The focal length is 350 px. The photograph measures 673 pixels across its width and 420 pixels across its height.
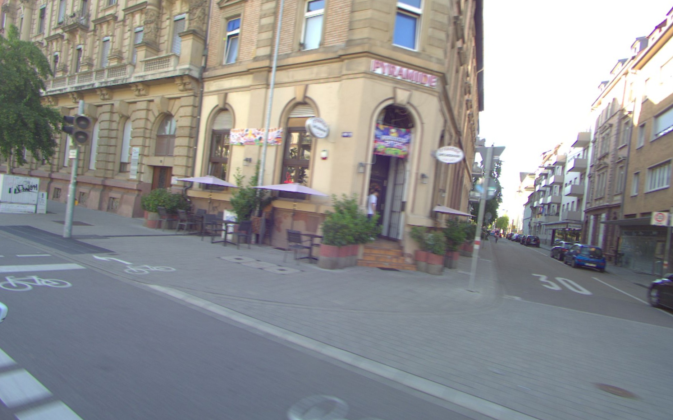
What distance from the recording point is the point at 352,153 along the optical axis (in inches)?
430

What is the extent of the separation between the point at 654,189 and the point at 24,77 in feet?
111

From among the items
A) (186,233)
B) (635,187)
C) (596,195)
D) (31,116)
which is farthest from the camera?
(596,195)

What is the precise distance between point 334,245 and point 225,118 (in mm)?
8189

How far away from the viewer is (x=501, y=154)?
29.8ft

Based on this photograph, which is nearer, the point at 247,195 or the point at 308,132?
the point at 308,132

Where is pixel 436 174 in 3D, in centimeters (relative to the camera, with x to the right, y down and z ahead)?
(424, -144, 1498)

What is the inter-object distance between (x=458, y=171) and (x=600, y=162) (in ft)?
63.8

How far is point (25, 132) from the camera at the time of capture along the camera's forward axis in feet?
47.6

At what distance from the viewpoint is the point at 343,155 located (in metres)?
11.1

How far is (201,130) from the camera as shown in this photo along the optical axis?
15.1 metres

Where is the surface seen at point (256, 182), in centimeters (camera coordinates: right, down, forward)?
(-288, -96, 1280)

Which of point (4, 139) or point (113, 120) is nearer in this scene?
point (4, 139)

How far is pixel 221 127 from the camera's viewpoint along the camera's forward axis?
14.7m

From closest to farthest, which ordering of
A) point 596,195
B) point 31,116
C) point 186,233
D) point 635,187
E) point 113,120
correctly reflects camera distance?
1. point 186,233
2. point 31,116
3. point 113,120
4. point 635,187
5. point 596,195

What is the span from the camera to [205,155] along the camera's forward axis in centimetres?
1488

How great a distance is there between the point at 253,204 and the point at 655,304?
12860mm

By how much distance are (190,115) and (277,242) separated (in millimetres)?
7049

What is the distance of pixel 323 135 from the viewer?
1135 centimetres

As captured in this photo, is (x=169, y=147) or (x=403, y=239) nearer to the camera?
(x=403, y=239)

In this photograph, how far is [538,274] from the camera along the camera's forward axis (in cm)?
1574

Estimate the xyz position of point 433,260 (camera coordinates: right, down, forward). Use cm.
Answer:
(297, 150, 1079)

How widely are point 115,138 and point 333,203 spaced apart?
560 inches
